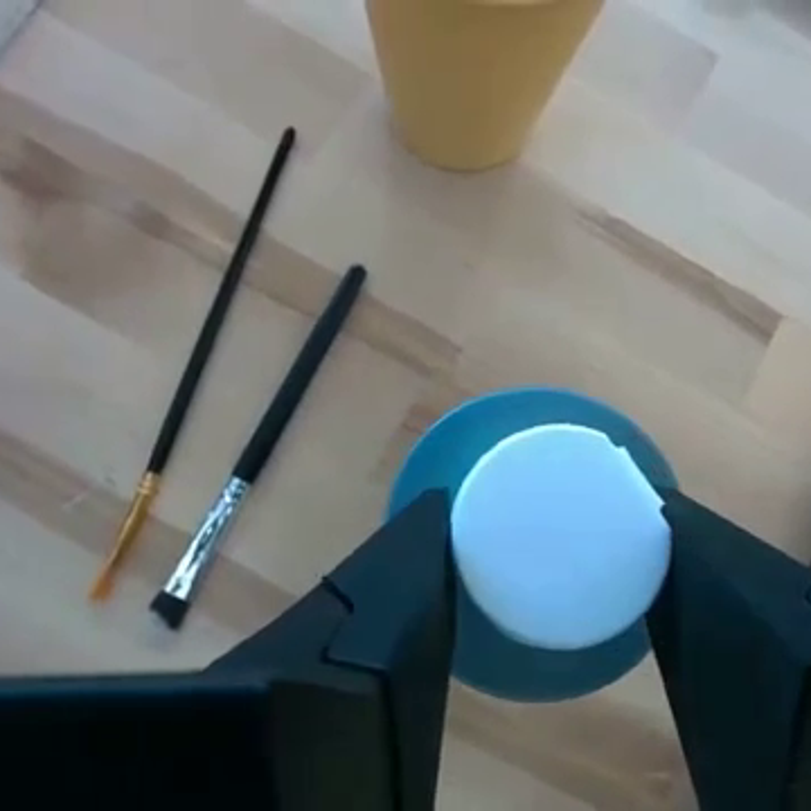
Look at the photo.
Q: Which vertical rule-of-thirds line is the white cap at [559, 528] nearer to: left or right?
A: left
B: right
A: B
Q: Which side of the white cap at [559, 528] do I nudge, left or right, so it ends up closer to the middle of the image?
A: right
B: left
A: A
